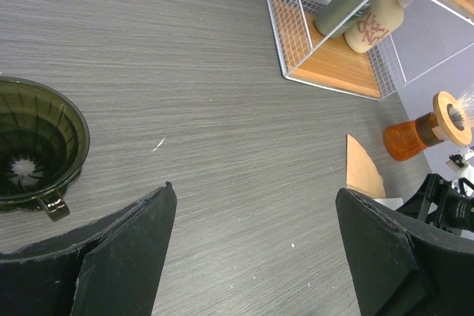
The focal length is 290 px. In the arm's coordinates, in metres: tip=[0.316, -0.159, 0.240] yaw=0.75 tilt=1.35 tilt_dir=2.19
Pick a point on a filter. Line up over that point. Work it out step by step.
Filter: at (35, 125)
Spot straight below the gripper: (154, 247)
Gap right in the picture ≈ -0.136 m
Gap up in the picture ≈ 0.094 m
Picture right, in the arm's axes = (cos(yaw), sin(yaw)) = (cos(0.75), sin(0.75)) = (0.732, 0.682)
Picture up, in the arm's axes = (-sin(yaw), cos(yaw)) = (-0.682, 0.732)
Move = gap right × picture right + gap up × picture up = -0.136 × (0.732, 0.682) + 0.094 × (-0.682, 0.732) = (-0.164, -0.024) m
New position = tip + move = (0.316, -0.159) + (-0.164, -0.024) = (0.152, -0.183) m
Length of the move = √((-0.164)² + (-0.024)²) = 0.166 m
Already lined up (within 0.02 m)? 0.166 ≥ 0.02, so no
